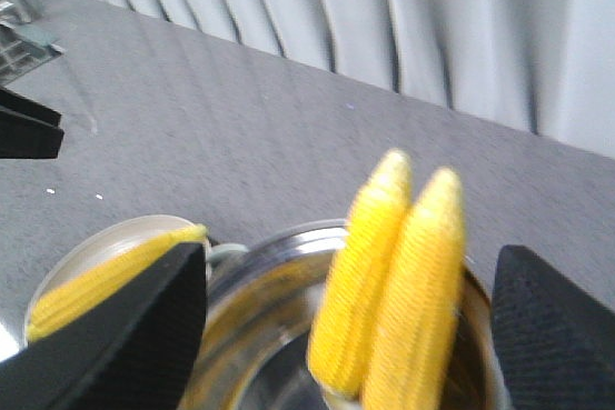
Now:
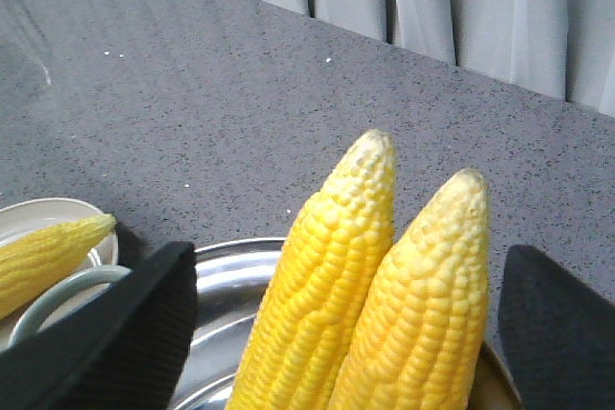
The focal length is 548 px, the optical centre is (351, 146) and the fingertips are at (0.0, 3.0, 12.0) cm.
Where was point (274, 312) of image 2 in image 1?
[346, 254]
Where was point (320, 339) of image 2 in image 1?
[375, 268]
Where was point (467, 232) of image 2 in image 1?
[451, 199]
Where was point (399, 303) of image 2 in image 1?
[418, 238]
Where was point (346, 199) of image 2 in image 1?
[385, 187]
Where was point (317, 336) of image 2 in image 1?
[373, 266]
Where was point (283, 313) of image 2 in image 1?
[352, 254]
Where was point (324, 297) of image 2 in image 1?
[375, 243]
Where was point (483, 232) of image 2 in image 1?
[460, 200]
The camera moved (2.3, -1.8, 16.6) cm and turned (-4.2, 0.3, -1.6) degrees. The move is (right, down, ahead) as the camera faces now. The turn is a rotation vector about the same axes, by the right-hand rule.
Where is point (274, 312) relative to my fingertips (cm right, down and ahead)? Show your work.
In image 1: (346, 254)
Lens distortion: small
Without the rotation = (346, 254) rotated by (4.2, -0.3, 1.6) degrees = (341, 213)
Parallax in y = 213 − 312 = -99 px
Pixels from centre = 213 − 146 = 67 px
Depth = (focal length × move down − pixels from centre × move ahead) ÷ parallax = (548 × (-1.8) − 67 × 16.6) ÷ (-99) = (-986.4 − 1112.2) ÷ (-99) = -2098.6 ÷ (-99) = 21.2 cm
Right of the camera = (x − centre x) × depth ÷ focal length = (274 − 351) × 21.2 ÷ 548 = -3.0 cm
Down from the camera = (y − centre y) × depth ÷ focal length = (312 − 146) × 21.2 ÷ 548 = 6.4 cm
From the fingertips = (right, down, depth) − fingertips = (-3.0, 6.4, 21.2) − (0.0, 3.0, 12.0) = (-3.0, 3.4, 9.2) cm
Between the fingers? no
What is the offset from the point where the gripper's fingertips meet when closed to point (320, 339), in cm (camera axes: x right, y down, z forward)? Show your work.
In image 1: (375, 268)
Lens distortion: small
Without the rotation = (375, 268) rotated by (4.2, -0.3, 1.6) degrees = (369, 227)
Parallax in y = 227 − 339 = -112 px
Pixels from centre = 227 − 146 = 81 px
Depth = (focal length × move down − pixels from centre × move ahead) ÷ parallax = (548 × (-1.8) − 81 × 16.6) ÷ (-112) = (-986.4 − 1344.6) ÷ (-112) = -2331 ÷ (-112) = 20.8 cm
Right of the camera = (x − centre x) × depth ÷ focal length = (320 − 351) × 20.8 ÷ 548 = -1.2 cm
Down from the camera = (y − centre y) × depth ÷ focal length = (339 − 146) × 20.8 ÷ 548 = 7.3 cm
From the fingertips = (right, down, depth) − fingertips = (-1.2, 7.3, 20.8) − (0.0, 3.0, 12.0) = (-1.2, 4.3, 8.8) cm
Between the fingers? no
